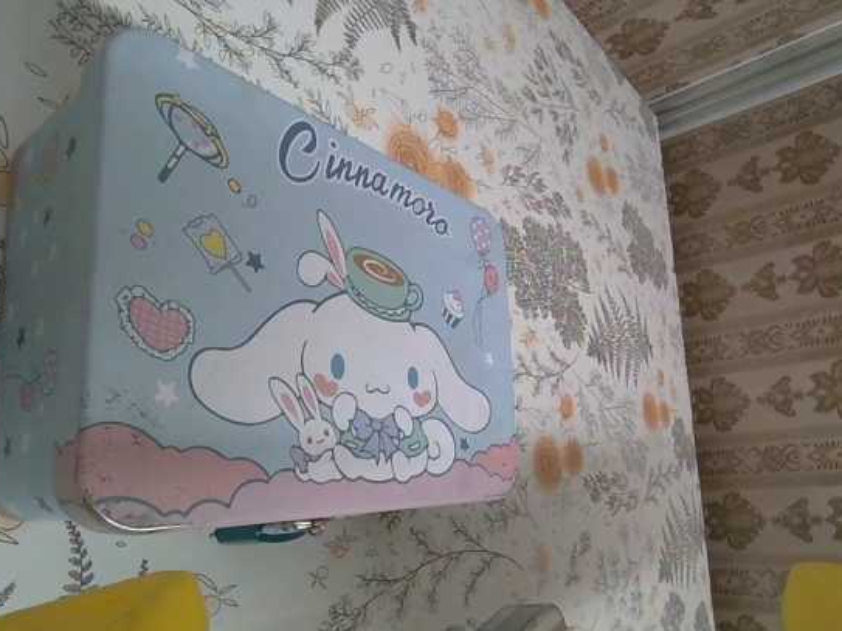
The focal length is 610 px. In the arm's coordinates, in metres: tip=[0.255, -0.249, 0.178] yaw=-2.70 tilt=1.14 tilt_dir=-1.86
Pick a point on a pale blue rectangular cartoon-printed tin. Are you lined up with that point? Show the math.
Pale blue rectangular cartoon-printed tin: at (261, 310)
Where the gripper would land if lowered straight down: (59, 578)
Offset right in the picture ≈ 0.011 m
Offset up in the picture ≈ 0.072 m
Picture right, in the arm's axes = (cos(yaw), sin(yaw)) = (cos(-2.70), sin(-2.70)) = (-0.904, -0.427)
Picture up, in the arm's axes = (-sin(yaw), cos(yaw)) = (0.427, -0.904)
Move = offset right × picture right + offset up × picture up = 0.011 × (-0.904, -0.427) + 0.072 × (0.427, -0.904) = (0.021, -0.070) m
Target = tip + move = (0.255, -0.249) + (0.021, -0.070) = (0.276, -0.319) m
Distance to move = √(0.021² + (-0.070)²) = 0.073 m
Lined up (within 0.02 m)? 0.073 ≥ 0.02, so no
